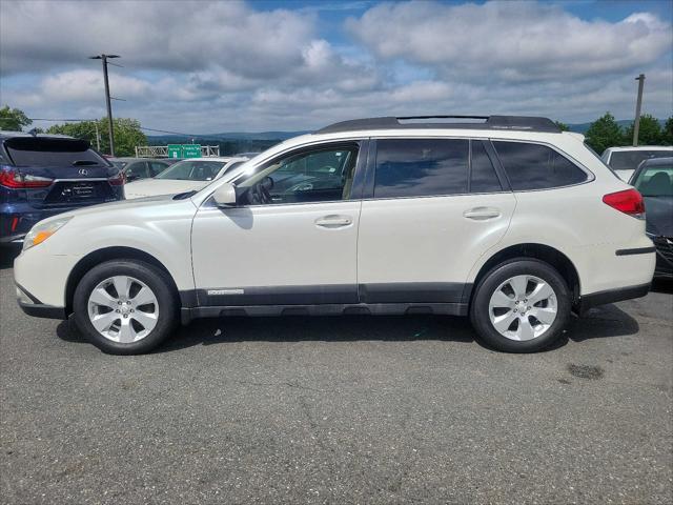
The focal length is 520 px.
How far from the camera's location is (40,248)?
4.00 m

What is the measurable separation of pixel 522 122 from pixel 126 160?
47.9 feet

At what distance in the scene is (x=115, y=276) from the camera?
395 cm

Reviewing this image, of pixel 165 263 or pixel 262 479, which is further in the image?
pixel 165 263

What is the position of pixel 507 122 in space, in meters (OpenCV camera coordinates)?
(1.39, -1.06, 4.23)

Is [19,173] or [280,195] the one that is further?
[19,173]

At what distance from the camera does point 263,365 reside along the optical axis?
151 inches

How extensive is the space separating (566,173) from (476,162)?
2.26ft

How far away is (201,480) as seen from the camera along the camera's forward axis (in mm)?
2523

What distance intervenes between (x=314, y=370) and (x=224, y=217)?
132 cm

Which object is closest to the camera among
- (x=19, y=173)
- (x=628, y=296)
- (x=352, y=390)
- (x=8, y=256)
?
(x=352, y=390)

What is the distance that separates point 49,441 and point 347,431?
1.64 metres

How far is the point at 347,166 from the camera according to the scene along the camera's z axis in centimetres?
418

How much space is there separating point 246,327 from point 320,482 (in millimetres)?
2286

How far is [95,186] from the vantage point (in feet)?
23.0

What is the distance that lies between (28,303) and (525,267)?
3.84 metres

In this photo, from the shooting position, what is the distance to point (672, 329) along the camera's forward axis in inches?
185

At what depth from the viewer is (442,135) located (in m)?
4.05

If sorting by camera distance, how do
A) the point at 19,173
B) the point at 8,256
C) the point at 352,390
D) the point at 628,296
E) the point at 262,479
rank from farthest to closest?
the point at 8,256, the point at 19,173, the point at 628,296, the point at 352,390, the point at 262,479

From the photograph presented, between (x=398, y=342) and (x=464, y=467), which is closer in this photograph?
(x=464, y=467)

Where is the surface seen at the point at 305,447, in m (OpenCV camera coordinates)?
(-0.17, 1.05, 2.79)

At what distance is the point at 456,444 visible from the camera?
281 cm

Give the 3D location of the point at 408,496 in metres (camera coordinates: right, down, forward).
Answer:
(0.33, 1.13, 2.41)
